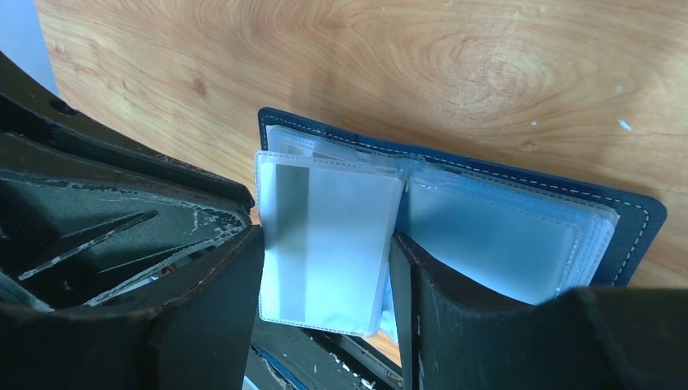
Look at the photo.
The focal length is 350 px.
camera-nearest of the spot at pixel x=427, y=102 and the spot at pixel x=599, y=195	The spot at pixel x=599, y=195
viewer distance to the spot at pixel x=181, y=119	11 inches
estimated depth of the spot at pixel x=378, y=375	9 inches
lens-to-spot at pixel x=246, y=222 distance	6 inches
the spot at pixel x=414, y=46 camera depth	5 inches
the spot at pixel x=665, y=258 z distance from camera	4 inches
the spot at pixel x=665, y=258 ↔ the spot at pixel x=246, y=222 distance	6 inches
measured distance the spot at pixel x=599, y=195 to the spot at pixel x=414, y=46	3 inches
